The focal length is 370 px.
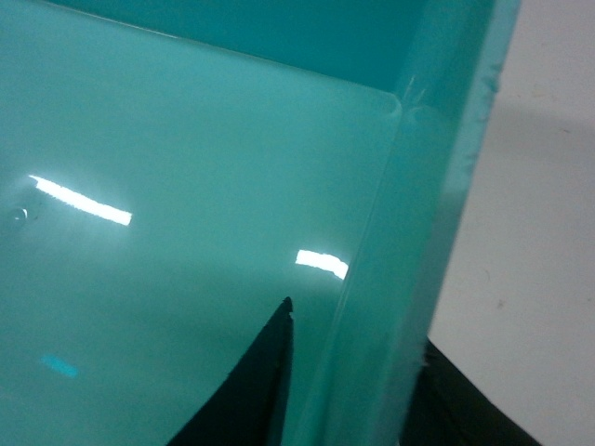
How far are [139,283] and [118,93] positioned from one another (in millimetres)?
89

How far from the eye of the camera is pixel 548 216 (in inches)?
5.86

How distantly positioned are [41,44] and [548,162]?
0.789ft

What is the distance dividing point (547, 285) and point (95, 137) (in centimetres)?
19.9

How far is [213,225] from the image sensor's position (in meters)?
0.155

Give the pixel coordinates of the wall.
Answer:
(418, 213)

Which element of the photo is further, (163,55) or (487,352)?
(163,55)

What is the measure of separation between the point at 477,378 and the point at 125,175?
0.537 feet

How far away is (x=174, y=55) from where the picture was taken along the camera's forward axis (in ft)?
0.566

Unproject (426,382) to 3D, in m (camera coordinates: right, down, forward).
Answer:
(0.024, 0.029, 0.072)

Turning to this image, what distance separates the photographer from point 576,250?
0.476 ft

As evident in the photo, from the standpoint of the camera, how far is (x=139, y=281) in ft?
0.499

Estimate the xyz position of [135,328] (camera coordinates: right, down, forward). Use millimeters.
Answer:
(-68, 39, 149)

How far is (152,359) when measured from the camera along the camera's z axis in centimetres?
14.6

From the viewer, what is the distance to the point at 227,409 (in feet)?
0.209

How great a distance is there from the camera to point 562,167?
0.503ft

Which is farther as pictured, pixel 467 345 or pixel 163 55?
pixel 163 55
